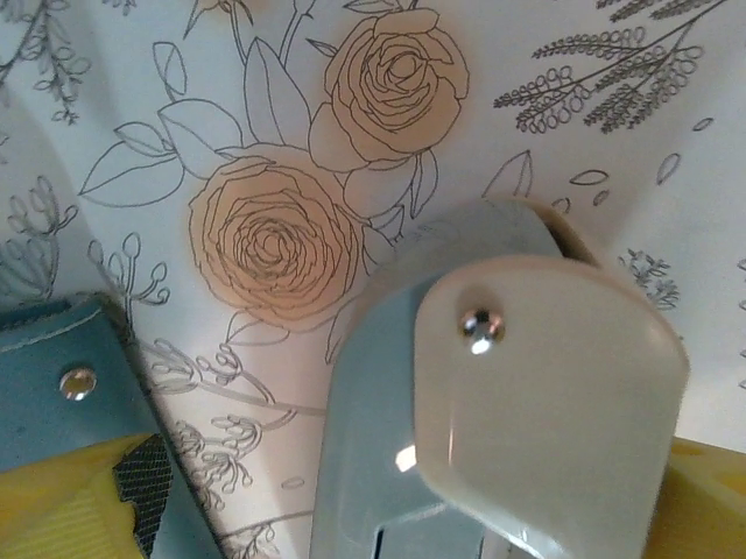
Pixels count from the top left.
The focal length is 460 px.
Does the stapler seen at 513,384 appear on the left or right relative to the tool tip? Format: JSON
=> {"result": "right"}
